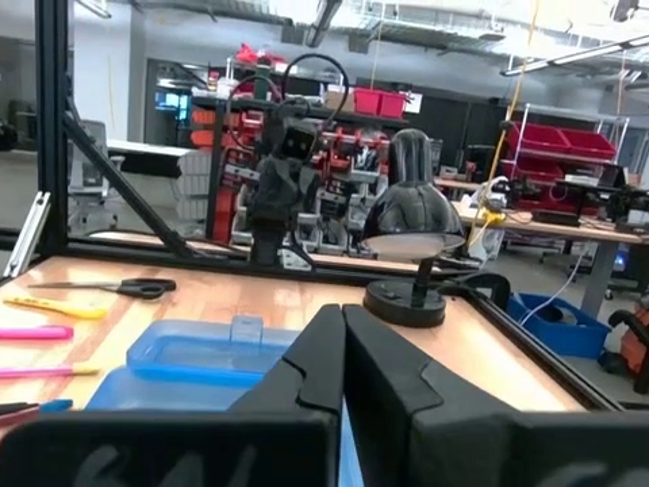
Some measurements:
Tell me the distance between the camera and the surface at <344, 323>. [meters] The surface at <344, 323> sits about 0.09 m away.
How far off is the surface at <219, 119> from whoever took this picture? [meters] Estimated at 2.48 m.
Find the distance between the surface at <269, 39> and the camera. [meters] About 4.71 m.
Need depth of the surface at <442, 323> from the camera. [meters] It's roughly 0.68 m from the lens.
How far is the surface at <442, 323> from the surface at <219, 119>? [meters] About 2.13 m.
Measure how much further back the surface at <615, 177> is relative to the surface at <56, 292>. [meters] Looks like 3.07 m.
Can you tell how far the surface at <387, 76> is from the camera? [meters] It's roughly 4.83 m from the lens.
